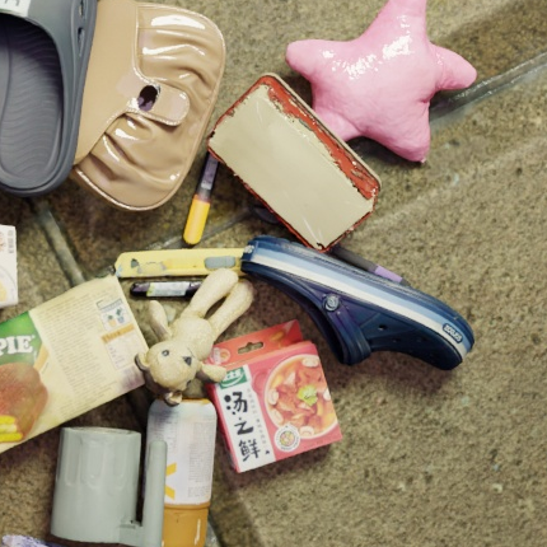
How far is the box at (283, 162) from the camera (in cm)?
114.0
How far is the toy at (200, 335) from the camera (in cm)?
112.7
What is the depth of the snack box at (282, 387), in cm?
117.5
